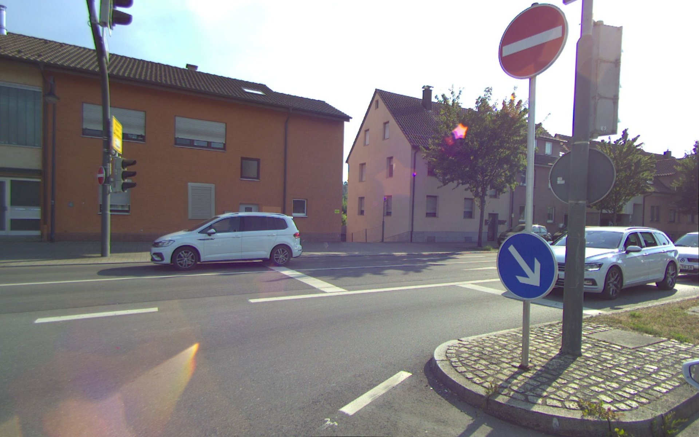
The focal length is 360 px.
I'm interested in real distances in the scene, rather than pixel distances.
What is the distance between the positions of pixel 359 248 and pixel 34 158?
14061 millimetres

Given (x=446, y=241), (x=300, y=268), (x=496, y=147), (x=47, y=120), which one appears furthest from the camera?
(x=446, y=241)

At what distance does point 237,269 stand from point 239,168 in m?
9.27

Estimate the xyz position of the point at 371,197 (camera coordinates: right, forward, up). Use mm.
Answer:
(1494, 27183, 1707)

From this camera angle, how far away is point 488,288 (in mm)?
8162

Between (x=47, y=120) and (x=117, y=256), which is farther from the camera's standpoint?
(x=47, y=120)

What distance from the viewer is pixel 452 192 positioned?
2486 centimetres

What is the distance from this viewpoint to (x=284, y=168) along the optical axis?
19.5m

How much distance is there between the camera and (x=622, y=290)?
26.8 ft

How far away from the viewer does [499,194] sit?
88.4 feet

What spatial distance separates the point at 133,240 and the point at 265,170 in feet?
22.6

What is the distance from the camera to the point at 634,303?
6905mm

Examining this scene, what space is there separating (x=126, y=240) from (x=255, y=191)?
6142 millimetres

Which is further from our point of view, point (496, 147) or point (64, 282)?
point (496, 147)

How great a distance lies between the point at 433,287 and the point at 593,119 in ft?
16.5

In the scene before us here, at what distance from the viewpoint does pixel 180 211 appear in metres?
17.0

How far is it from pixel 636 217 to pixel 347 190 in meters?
29.2

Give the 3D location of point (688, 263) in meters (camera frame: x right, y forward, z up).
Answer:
(9.58, 10.19, -1.17)

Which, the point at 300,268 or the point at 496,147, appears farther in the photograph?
the point at 496,147

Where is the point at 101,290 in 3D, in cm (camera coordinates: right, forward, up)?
(-492, 701, -130)

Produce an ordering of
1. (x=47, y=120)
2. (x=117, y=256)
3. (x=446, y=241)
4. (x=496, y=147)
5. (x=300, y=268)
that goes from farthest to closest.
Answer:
1. (x=446, y=241)
2. (x=496, y=147)
3. (x=47, y=120)
4. (x=117, y=256)
5. (x=300, y=268)

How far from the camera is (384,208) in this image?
85.4 ft

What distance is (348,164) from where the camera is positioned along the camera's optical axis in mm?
30953
